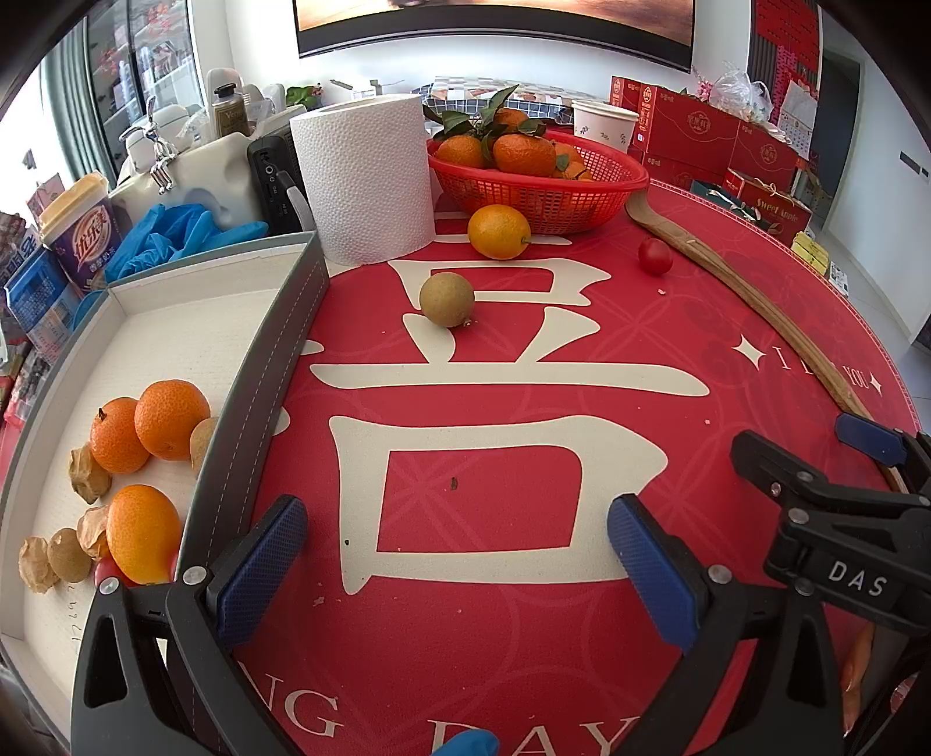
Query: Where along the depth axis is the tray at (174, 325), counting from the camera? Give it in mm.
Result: About 182 millimeters.
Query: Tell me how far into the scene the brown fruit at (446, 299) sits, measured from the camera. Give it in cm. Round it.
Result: Estimated at 15 centimeters.
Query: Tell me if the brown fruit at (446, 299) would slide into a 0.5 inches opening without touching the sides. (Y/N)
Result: N.
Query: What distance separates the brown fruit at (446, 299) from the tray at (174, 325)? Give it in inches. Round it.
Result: Straight line: 7 inches.
